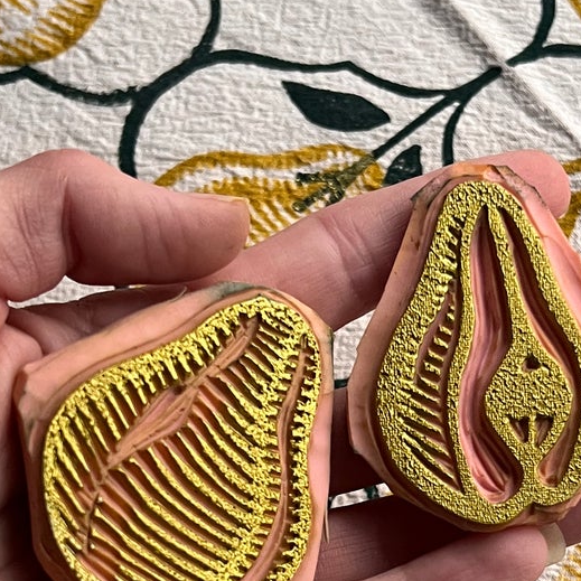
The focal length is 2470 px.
<question>Camera-to-pink rubber stamp block at pixel [184, 464] range?
[1] 64.0 centimetres
[2] 41.9 centimetres
[3] 27.5 centimetres</question>
<answer>[2] 41.9 centimetres</answer>
<question>What's the distance between the hand-carved rubber stamp at pixel [488, 359] and the pink rubber stamp block at pixel [184, 464]?
[1] 3.1 centimetres
[2] 5.6 centimetres</question>
<answer>[2] 5.6 centimetres</answer>
<question>If I'm looking through this camera, how far away is the hand-carved rubber stamp at pixel [488, 359]?
[1] 43.2 centimetres
[2] 67.8 centimetres
[3] 27.5 centimetres</question>
<answer>[1] 43.2 centimetres</answer>
